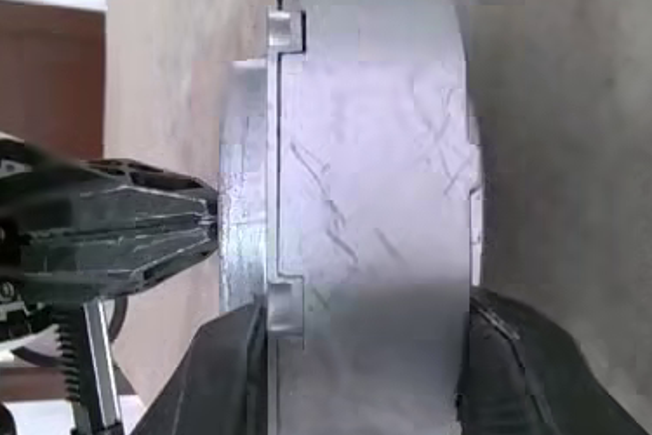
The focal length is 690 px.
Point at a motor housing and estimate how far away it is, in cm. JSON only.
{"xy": [381, 214], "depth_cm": 8.5}
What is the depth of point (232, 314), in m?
0.089
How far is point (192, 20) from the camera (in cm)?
38.7
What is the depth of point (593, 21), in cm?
11.6
